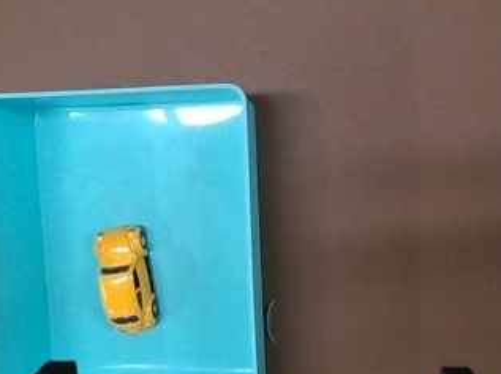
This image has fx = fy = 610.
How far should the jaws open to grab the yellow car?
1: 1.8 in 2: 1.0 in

1

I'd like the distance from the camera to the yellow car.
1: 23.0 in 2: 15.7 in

1

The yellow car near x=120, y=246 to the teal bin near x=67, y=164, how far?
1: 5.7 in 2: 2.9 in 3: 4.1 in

3

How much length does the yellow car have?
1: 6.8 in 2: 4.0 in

2

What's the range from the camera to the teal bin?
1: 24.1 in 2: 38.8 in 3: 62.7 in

1

